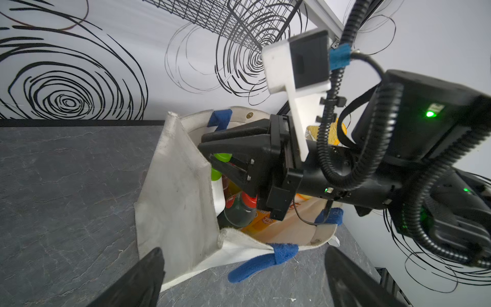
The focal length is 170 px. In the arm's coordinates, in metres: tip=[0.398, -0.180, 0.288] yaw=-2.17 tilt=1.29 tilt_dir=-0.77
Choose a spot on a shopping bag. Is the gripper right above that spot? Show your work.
Shopping bag: at (175, 202)
Spot straight below the gripper: (151, 305)
Error right in the picture ≈ -0.027 m (measured in the arm's xy plane; from this camera angle, the point appears right of the landing spot)
Error up in the picture ≈ 0.086 m
Picture right, in the arm's axes = (cos(yaw), sin(yaw)) = (cos(-2.17), sin(-2.17)) = (-0.564, -0.826)
Picture up, in the arm's axes = (-sin(yaw), cos(yaw)) = (0.826, -0.564)
Move = error right × picture right + error up × picture up = -0.027 × (-0.564, -0.826) + 0.086 × (0.826, -0.564) = (0.086, -0.026) m
Goal = tip + move = (0.398, -0.180) + (0.086, -0.026) = (0.484, -0.206) m
Distance to move = √(0.086² + (-0.026)²) = 0.090 m
Lined up (within 0.02 m)? 0.090 ≥ 0.02, so no
